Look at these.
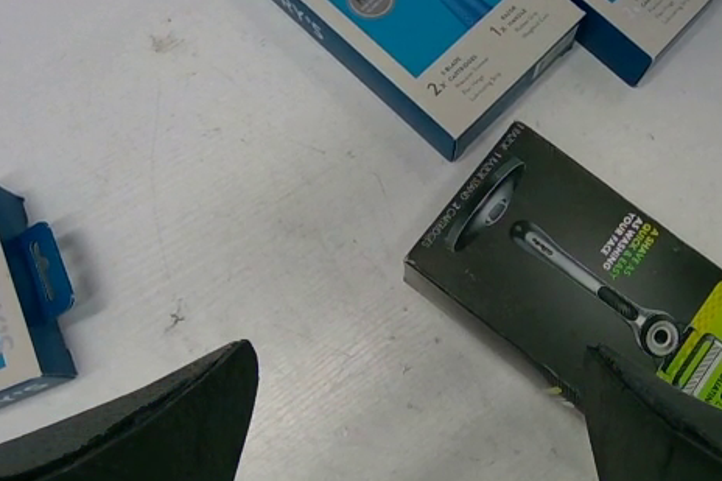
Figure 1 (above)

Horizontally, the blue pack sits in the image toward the left.
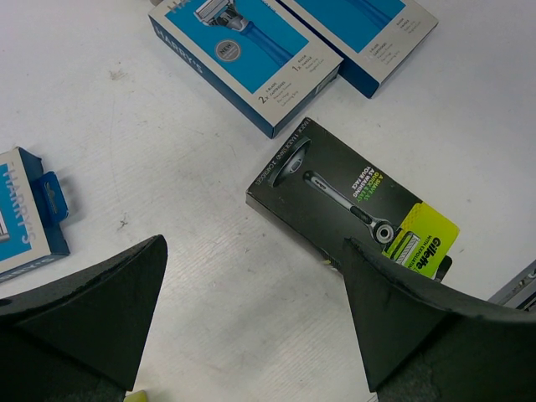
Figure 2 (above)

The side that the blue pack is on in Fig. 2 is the left.
